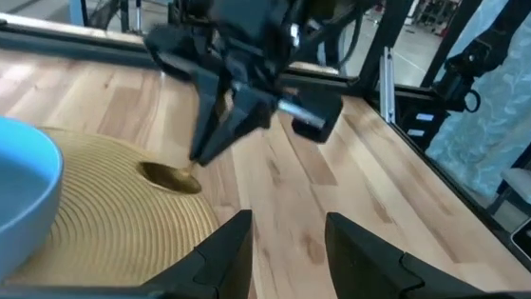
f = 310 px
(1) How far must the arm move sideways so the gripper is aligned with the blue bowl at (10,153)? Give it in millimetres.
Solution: 221 millimetres left, roughly.
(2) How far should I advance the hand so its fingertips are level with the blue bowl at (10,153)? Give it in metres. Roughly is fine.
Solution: Roughly 0.14 metres ahead of the tips.
